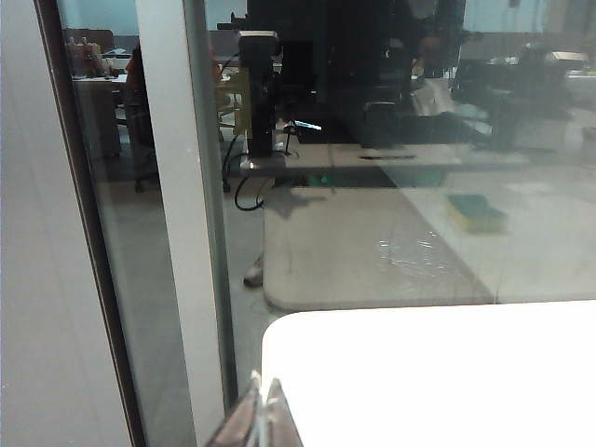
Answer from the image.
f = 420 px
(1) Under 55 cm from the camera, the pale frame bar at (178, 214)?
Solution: yep
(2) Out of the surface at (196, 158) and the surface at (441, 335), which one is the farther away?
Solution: surface at (441, 335)
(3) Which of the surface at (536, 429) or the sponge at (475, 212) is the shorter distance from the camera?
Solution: surface at (536, 429)
